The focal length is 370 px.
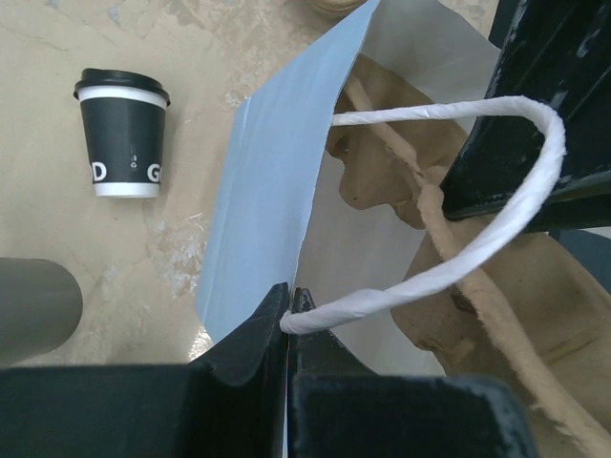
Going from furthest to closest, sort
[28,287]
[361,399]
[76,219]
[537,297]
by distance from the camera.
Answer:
[76,219], [28,287], [537,297], [361,399]

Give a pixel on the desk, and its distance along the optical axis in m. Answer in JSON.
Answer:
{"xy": [57, 219], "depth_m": 0.416}

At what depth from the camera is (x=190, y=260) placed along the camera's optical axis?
42.6 centimetres

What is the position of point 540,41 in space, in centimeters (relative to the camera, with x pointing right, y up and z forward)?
(6.6, 5.5, 10.6)

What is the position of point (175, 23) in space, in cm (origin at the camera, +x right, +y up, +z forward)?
(-16.7, 25.5, 45.0)

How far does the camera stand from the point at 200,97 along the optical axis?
0.445 m

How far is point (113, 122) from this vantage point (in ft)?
1.166

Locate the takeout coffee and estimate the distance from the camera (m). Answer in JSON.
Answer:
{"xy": [122, 134], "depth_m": 0.360}

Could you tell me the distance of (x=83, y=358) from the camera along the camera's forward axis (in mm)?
405

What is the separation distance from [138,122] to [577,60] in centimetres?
36.5

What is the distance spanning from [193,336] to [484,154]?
380mm

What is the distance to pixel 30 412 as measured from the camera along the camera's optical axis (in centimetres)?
3.0

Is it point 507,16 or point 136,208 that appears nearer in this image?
point 136,208

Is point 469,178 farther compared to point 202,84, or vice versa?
point 202,84

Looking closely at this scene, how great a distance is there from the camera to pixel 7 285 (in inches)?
12.22

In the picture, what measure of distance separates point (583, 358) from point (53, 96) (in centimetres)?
53.6

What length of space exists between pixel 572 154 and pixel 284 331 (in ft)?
0.291

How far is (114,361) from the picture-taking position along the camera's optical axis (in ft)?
1.338

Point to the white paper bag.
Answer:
[258, 191]

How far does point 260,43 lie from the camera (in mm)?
458
